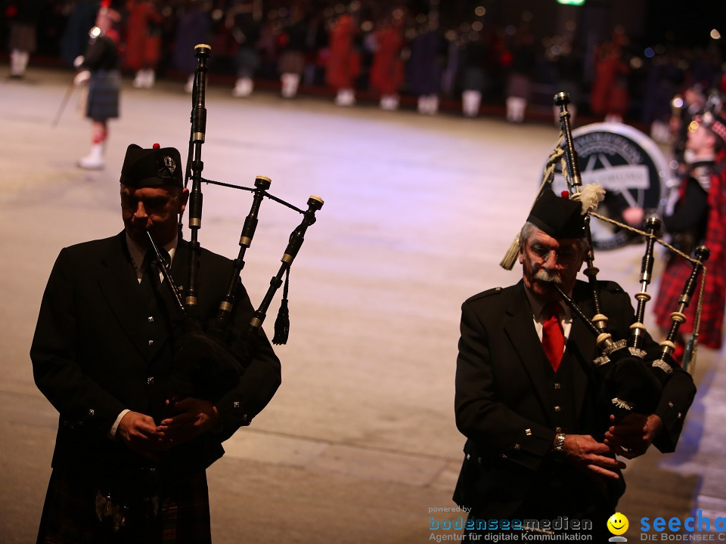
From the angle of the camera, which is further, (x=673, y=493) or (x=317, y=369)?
(x=317, y=369)

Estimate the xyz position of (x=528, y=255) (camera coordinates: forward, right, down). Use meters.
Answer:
(2.82, 0.46, -0.04)

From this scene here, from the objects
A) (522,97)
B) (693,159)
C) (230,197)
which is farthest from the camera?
(522,97)

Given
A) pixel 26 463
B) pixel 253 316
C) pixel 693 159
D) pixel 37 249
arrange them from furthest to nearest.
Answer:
pixel 37 249 → pixel 693 159 → pixel 26 463 → pixel 253 316

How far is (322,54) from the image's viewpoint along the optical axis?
2157cm

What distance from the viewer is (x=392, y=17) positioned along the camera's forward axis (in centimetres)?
2126

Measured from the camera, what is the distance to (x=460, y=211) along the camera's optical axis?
415 inches

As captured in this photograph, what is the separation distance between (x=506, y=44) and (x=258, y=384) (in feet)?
68.1

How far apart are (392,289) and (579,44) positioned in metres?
18.5

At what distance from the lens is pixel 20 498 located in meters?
4.12

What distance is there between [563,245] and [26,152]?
9.75 metres

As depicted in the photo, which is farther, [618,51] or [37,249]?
[618,51]

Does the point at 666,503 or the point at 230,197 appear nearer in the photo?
the point at 666,503

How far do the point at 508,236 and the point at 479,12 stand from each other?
18.4 meters

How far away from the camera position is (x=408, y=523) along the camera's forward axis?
13.8 feet

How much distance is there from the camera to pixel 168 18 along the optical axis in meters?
21.3

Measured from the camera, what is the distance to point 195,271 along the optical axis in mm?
2657

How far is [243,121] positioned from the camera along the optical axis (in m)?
15.7

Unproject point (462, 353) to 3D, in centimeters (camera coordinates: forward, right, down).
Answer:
(288, 28, 23)

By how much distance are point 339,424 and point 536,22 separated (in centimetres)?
2303

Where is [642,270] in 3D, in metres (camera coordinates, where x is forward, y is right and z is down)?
(3.10, 0.85, 0.00)

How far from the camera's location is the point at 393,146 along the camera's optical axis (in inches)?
580

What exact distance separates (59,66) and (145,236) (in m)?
20.2
